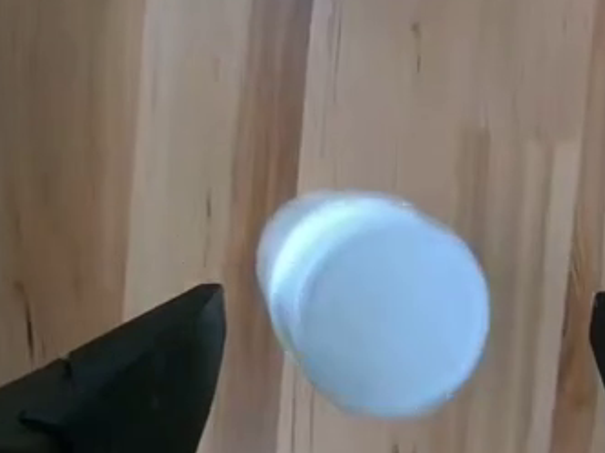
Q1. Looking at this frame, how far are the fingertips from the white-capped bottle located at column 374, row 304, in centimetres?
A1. 1.0

